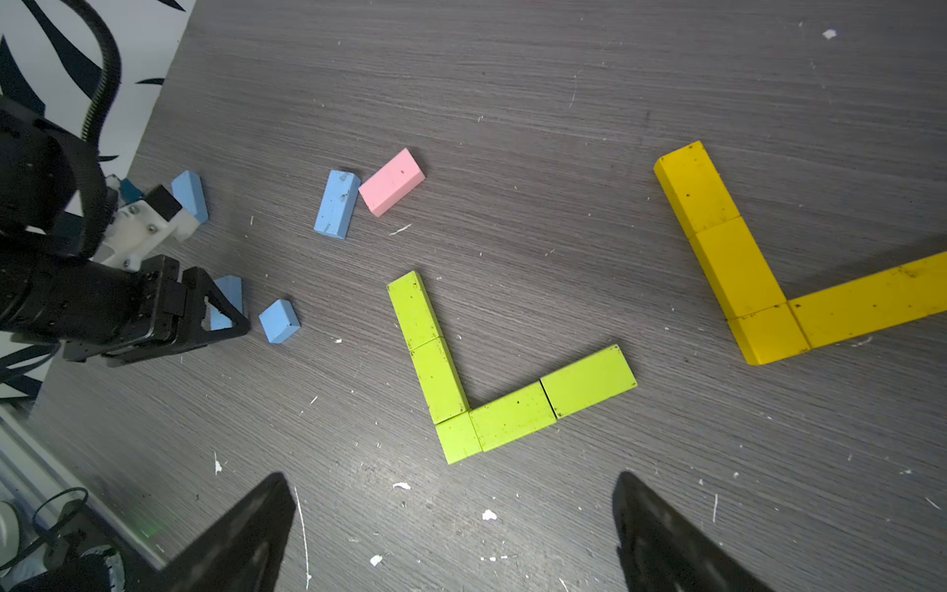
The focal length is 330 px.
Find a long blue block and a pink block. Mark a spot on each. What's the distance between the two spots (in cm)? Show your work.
Long blue block: pixel (336, 205), depth ≈ 33.0 cm
Pink block: pixel (391, 183), depth ≈ 31.4 cm
Gap across the image ≈ 6.0 cm
Depth gap = 33.0 - 31.4 = 1.6 cm
Total distance = sqrt(gap across the image^2 + depth gap^2) = sqrt(6.0^2 + 1.6^2) = 6.2 cm
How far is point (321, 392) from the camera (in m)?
0.320
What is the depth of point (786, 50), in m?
0.250
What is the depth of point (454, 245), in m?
0.303
